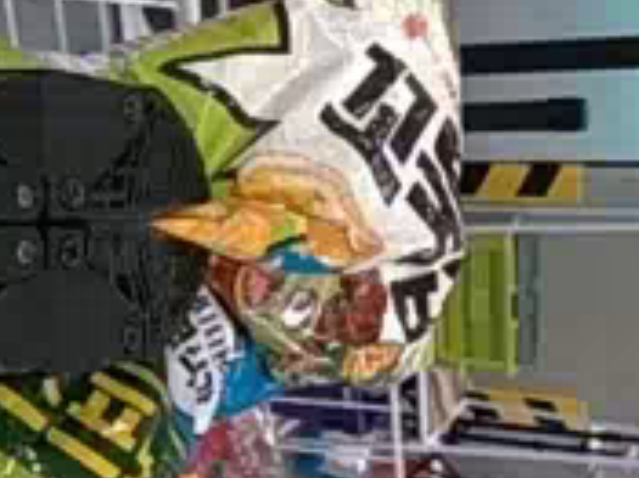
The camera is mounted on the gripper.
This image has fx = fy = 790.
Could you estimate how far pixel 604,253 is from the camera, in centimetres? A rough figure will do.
195 centimetres, roughly.

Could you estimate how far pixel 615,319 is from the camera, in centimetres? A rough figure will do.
197 centimetres, roughly.

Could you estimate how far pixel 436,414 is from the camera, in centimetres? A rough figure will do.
194 centimetres, roughly.

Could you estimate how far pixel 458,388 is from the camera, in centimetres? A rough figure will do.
202 centimetres, roughly.

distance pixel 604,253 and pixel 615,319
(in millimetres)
Close to 178 millimetres.

